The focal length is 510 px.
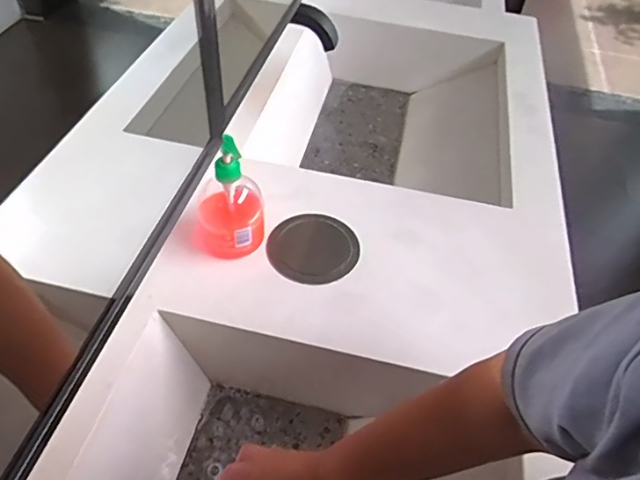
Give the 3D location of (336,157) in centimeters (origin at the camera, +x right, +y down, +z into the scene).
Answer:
(3.5, -17.5, 108.6)

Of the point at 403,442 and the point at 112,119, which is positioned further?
the point at 112,119

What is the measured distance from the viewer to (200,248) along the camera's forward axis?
0.69 metres

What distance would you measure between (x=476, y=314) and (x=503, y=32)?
0.76 meters

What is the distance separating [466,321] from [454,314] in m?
0.02

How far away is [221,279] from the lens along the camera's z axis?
64.9cm

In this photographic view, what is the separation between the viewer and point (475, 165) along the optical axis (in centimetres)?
116.3

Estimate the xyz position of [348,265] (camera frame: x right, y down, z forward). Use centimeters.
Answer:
(3.7, 3.3, 66.4)

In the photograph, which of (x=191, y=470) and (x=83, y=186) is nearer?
(x=191, y=470)

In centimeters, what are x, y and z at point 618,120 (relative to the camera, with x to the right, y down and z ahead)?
(136.5, -54.9, 232.9)

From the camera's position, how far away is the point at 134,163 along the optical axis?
31.14 inches

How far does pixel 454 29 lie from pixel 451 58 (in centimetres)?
9.7

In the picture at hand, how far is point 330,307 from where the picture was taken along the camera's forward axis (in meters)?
0.65

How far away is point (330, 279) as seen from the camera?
65.1cm

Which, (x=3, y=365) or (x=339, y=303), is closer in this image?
(x=3, y=365)

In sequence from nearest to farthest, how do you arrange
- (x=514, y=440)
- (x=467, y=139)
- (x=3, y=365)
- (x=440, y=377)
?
(x=514, y=440)
(x=3, y=365)
(x=440, y=377)
(x=467, y=139)

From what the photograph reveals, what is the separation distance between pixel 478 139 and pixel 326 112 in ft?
1.16

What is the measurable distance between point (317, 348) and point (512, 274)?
1.013ft

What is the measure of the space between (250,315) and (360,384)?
0.536 feet

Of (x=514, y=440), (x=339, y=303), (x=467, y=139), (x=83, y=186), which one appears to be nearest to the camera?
(x=514, y=440)

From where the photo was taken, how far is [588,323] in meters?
0.33

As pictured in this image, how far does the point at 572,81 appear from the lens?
257.1 centimetres

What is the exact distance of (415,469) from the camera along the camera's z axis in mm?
442
